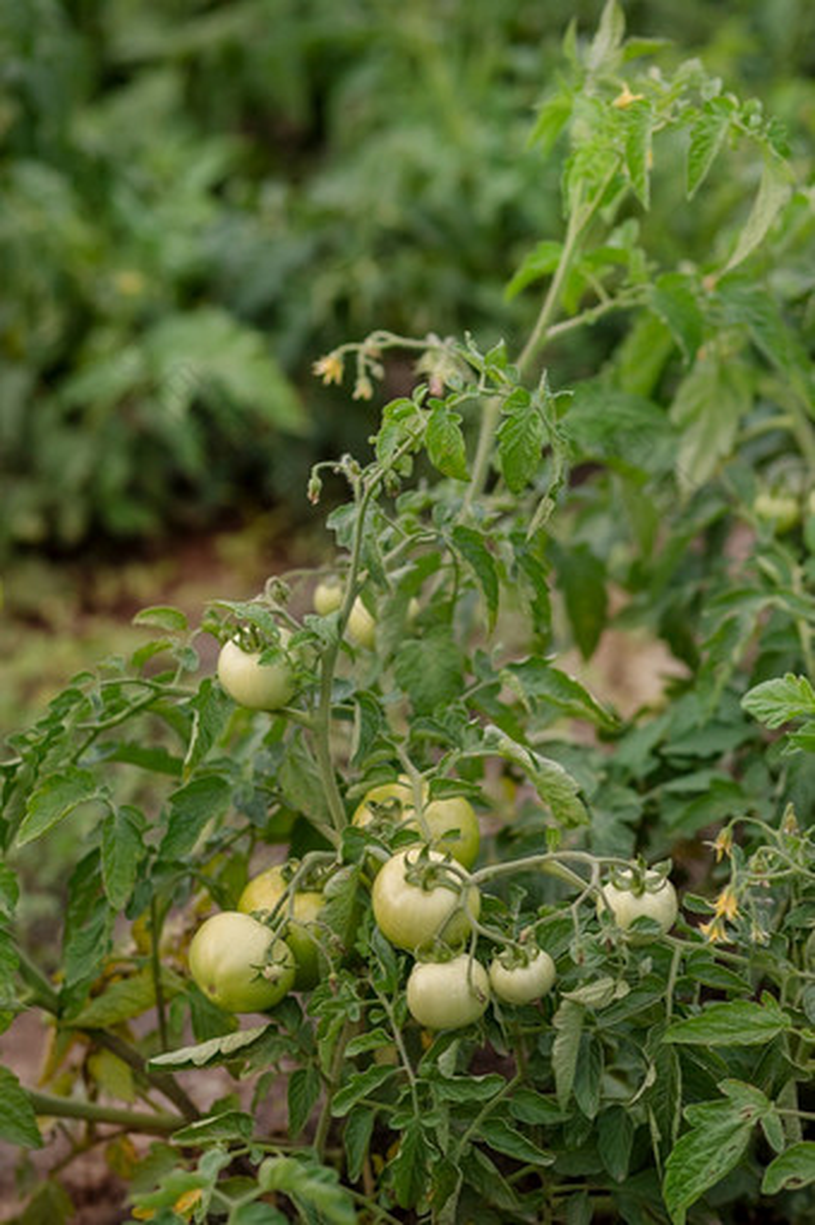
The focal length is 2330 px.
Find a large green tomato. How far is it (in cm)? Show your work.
Position in the image: (437, 818)
Opposite edges: (367, 794), (480, 840)
Span in pixels = sqrt((480 - 367)^2 + (840 - 794)^2) = 122 px
True span ≈ 5.9 cm
Depth = focal length * true span / span in pixels = 2330 * 5.9 / 122 = 112.7 cm
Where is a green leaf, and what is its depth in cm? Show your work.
Position in the image: (708, 415)
Opposite edges: (686, 492), (725, 360)
Span in pixels = sqrt((725 - 686)^2 + (492 - 360)^2) = 138 px
True span ≈ 8.5 cm
Depth = focal length * true span / span in pixels = 2330 * 8.5 / 138 = 143.5 cm
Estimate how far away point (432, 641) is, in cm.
122.3
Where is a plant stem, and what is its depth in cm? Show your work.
Position in the image: (101, 1113)
Opposite edges: (29, 1101), (178, 1127)
Span in pixels = sqrt((178 - 29)^2 + (1127 - 1101)^2) = 151 px
True span ≈ 8.0 cm
Depth = focal length * true span / span in pixels = 2330 * 8.0 / 151 = 123.4 cm
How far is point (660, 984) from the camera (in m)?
1.08
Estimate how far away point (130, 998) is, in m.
1.26
